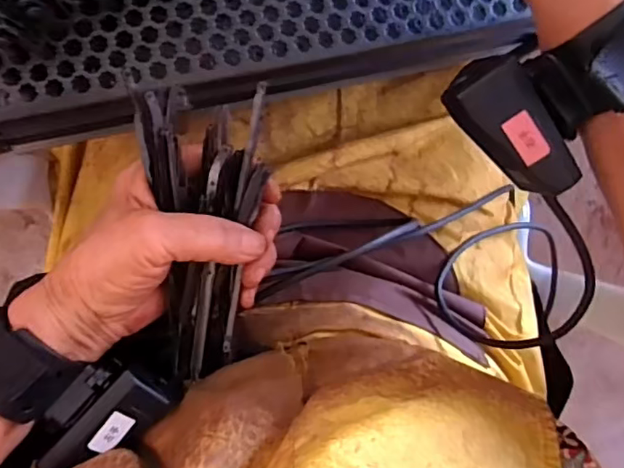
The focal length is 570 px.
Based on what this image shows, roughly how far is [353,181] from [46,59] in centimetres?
20.9

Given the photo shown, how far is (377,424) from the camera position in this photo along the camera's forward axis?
24.0cm

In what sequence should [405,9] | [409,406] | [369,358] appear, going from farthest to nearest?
[369,358] > [405,9] > [409,406]

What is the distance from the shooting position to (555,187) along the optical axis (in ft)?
0.866

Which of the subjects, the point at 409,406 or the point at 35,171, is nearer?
the point at 409,406

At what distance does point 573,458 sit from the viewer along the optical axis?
0.279m

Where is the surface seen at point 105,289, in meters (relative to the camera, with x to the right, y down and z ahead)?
(-0.093, 0.025, 0.255)

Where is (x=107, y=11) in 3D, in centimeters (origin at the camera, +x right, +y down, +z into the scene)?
(-9.6, -10.4, 26.5)

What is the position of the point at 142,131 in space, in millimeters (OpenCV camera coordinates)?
(-76, -46, 255)

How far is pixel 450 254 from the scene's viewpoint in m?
0.398

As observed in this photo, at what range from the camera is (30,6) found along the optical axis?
0.232 m

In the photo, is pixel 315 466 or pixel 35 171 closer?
pixel 315 466

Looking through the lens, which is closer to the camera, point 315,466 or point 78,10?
point 315,466

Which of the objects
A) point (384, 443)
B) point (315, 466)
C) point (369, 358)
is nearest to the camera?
point (315, 466)

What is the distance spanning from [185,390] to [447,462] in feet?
0.450

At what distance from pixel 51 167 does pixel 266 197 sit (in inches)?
9.29

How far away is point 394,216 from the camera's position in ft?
1.356

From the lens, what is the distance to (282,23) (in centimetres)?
27.7

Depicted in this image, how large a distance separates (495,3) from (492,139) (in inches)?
3.51

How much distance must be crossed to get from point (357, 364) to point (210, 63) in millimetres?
178

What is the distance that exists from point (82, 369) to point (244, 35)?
7.13 inches

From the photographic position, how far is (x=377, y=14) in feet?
0.938

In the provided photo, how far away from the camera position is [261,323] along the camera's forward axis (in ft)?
1.089
